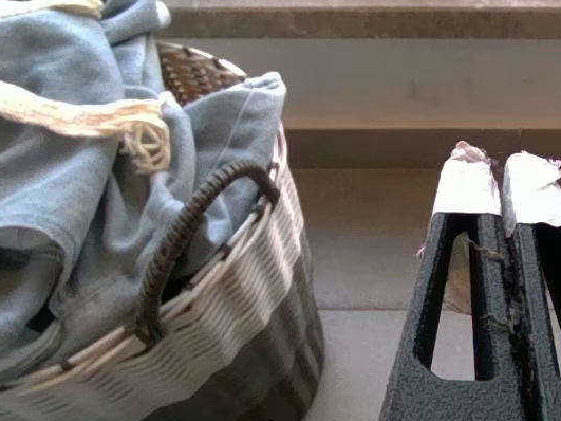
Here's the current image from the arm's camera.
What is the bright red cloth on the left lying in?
The cloth is blue, not red, and it's in a woven basket.
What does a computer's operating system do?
It manages the hardware and runs programs.
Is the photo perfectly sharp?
No, it looks a bit soft and grainy.
If I'm looking through this camera, how far away is the surface at (235, 337)?
About 55.8 cm.
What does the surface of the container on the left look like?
It has a woven texture with a pale upper band and a darker grey-brown band below.
